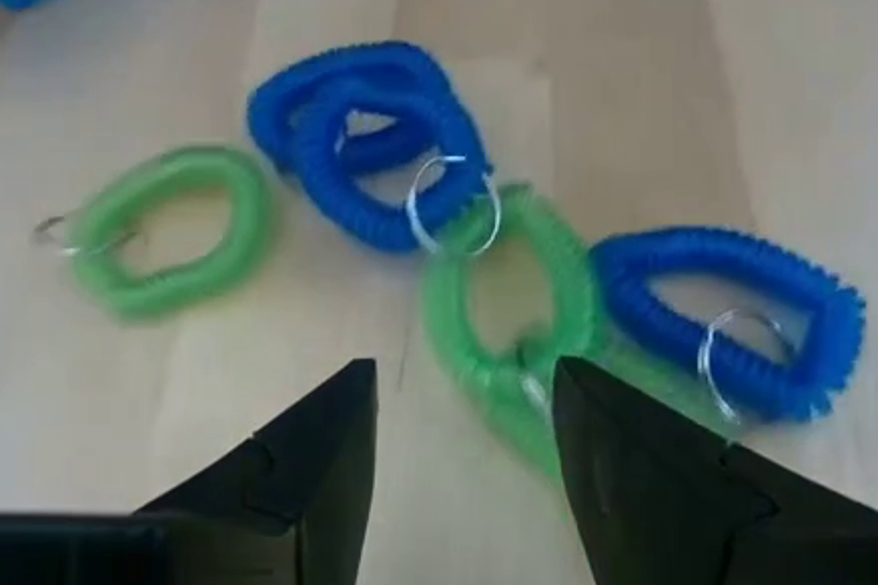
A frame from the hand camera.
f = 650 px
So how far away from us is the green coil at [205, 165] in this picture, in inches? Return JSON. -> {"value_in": 7.1}
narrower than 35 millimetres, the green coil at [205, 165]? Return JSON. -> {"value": false}
